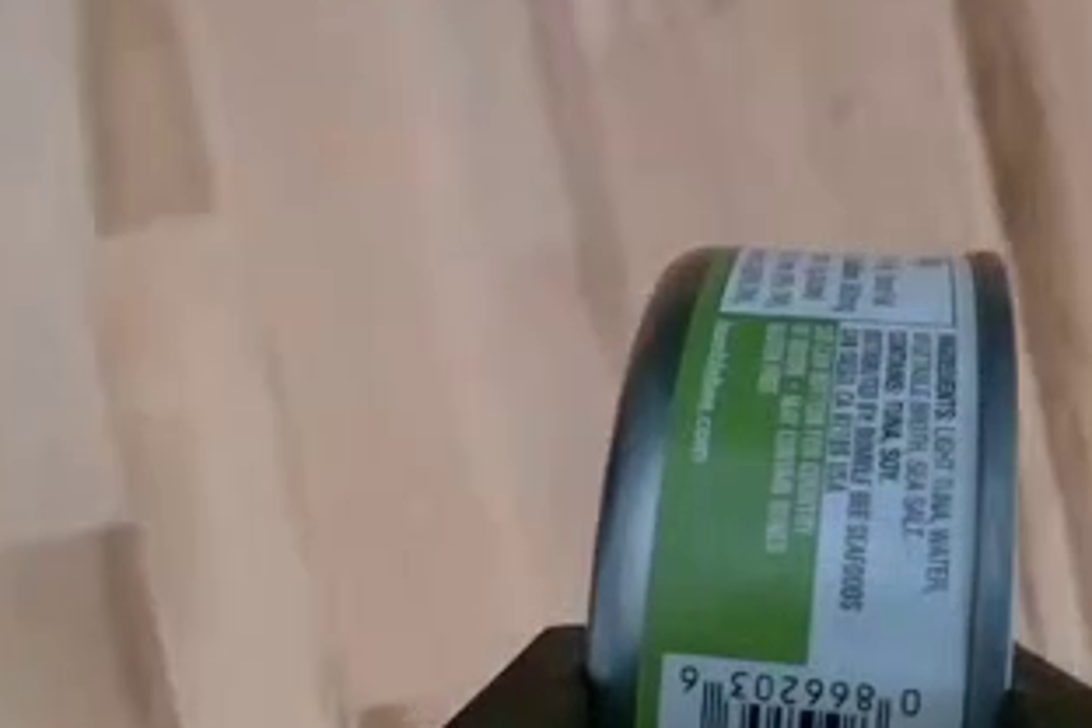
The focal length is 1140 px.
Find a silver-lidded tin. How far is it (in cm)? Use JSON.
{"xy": [799, 642], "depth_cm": 8.7}
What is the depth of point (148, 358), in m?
0.28
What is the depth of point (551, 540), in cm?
27.4
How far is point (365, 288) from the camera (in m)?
0.27
